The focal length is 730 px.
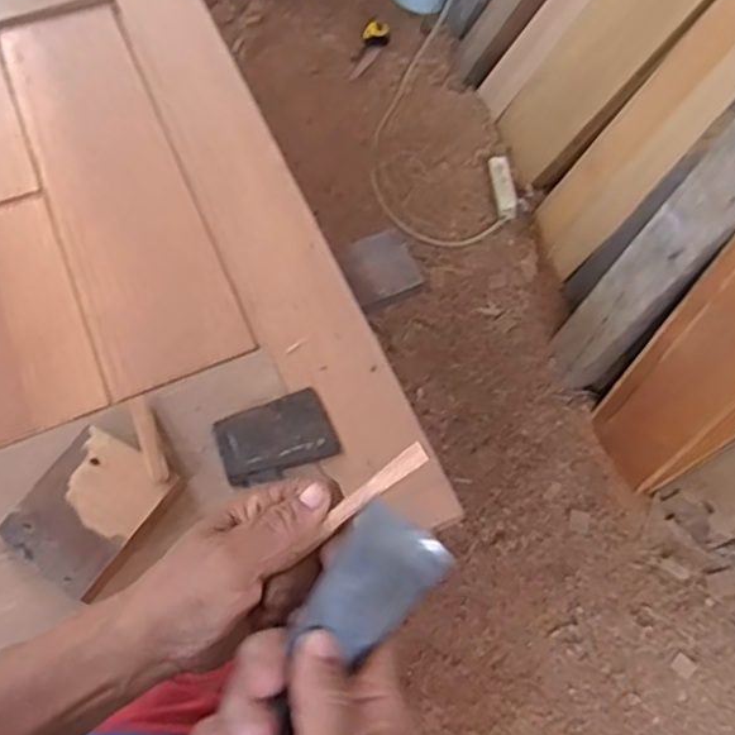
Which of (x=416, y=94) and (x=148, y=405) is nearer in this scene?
(x=148, y=405)

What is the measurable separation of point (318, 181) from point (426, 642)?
3.436ft

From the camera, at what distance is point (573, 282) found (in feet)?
5.370

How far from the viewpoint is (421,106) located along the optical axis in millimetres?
1852

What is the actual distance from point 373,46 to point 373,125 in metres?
0.263

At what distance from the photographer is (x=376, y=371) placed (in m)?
0.743

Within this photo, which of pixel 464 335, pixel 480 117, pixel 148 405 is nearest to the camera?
pixel 148 405

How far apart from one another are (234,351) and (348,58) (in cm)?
139.0

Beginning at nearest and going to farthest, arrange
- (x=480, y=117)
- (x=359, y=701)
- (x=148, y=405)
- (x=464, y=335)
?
1. (x=359, y=701)
2. (x=148, y=405)
3. (x=464, y=335)
4. (x=480, y=117)

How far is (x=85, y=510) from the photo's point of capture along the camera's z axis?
65.4 cm

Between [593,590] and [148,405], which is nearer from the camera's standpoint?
[148,405]

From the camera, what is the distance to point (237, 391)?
2.414ft

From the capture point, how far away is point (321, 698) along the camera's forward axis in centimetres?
31.1

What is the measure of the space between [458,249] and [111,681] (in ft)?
4.684

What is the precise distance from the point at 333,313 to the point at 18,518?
0.355 metres

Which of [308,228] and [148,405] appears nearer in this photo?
[148,405]

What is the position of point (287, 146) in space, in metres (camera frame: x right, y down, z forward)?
(-0.191, -0.531, 1.762)

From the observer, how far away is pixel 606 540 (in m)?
1.432

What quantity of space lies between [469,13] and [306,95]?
513 mm

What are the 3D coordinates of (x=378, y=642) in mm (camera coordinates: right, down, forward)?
(6, 133, 352)

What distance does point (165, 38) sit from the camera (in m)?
0.975

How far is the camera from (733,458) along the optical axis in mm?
1264

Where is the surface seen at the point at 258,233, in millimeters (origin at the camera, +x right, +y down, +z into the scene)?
(-121, -150, 820)
